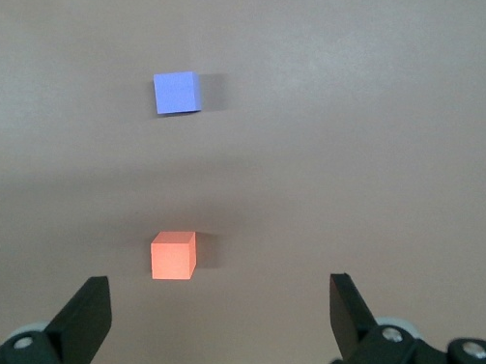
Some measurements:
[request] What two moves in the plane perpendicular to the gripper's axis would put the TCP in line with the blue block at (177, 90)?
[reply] left: 87 mm / up: 96 mm
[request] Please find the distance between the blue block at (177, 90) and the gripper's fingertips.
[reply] 434 mm
